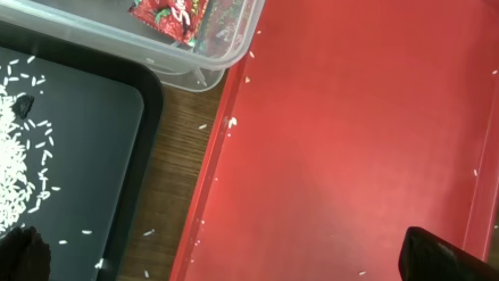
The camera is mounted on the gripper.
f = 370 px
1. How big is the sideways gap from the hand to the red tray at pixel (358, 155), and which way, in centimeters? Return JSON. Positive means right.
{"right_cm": 11.9}
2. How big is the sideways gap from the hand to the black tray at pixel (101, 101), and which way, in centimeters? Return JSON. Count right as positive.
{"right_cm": -8.9}
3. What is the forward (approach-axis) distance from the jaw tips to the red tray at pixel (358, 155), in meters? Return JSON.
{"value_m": 0.211}
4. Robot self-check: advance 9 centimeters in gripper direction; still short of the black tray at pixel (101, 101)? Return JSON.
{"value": true}
